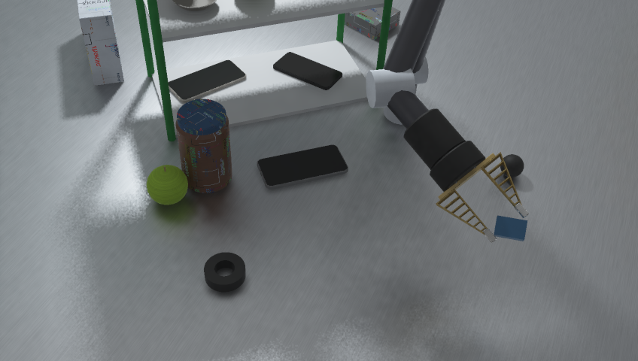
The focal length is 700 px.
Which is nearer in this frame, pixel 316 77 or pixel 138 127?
pixel 138 127

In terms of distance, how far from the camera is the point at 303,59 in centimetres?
152.5

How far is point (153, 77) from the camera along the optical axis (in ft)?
4.828

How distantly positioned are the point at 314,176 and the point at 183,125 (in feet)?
0.864

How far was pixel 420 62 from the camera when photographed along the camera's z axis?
1.301m

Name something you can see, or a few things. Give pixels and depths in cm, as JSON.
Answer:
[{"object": "phone", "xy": [302, 166], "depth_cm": 129.7}, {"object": "jar", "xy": [205, 145], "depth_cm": 116.4}, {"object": "ball", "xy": [513, 165], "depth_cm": 128.0}]

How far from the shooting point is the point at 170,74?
58.39 inches

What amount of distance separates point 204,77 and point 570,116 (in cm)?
76.4

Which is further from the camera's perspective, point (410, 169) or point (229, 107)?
point (229, 107)

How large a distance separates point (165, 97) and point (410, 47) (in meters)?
0.475

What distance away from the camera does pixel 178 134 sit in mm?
1173

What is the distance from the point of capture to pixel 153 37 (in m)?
1.182

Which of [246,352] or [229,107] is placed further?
[229,107]

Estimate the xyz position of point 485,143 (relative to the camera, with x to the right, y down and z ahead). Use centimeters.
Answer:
(32.7, -7.3, 137.7)

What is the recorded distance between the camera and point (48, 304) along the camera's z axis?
42.11 inches

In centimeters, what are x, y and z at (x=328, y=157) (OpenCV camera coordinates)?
(1.8, -4.3, 131.7)

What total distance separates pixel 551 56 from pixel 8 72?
1.195 metres

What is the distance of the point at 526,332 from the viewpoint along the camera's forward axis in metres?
1.068
